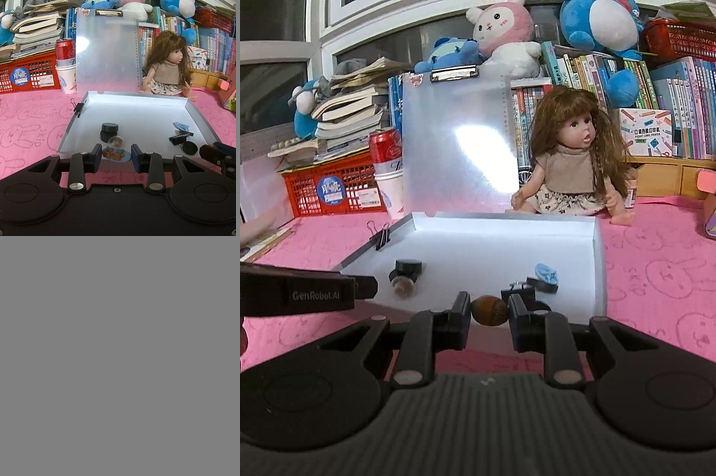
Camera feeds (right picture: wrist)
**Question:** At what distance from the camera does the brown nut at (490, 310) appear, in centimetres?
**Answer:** Close to 13.4 centimetres.

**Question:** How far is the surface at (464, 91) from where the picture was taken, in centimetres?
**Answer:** 49.2 centimetres or so.

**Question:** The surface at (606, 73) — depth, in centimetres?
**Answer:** It's about 45.8 centimetres away.

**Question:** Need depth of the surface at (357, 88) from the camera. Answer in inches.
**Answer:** I'd say 20.4 inches.

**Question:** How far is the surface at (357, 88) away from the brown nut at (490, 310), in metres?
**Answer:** Just about 0.610 metres.

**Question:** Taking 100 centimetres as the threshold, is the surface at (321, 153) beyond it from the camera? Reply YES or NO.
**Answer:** NO

